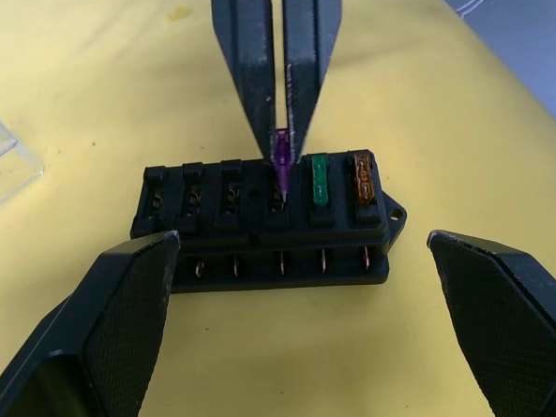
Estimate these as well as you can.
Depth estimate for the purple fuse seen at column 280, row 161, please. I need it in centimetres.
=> Around 12.1 centimetres.
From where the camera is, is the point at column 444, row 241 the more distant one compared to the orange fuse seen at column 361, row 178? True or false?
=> false
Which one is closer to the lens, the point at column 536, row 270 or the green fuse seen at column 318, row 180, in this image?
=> The point at column 536, row 270 is closer.
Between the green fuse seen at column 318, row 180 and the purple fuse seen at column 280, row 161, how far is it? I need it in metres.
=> The distance is about 0.022 metres.
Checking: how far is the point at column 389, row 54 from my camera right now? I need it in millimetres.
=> Estimated at 213 millimetres.
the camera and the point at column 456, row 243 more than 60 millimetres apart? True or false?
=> true
